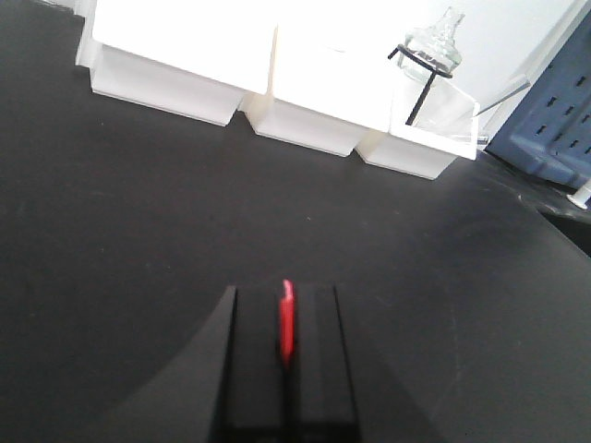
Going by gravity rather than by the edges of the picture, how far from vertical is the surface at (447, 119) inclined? 9°.
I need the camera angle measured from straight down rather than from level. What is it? 60°.
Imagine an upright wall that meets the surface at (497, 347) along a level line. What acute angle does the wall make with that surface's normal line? 0°.
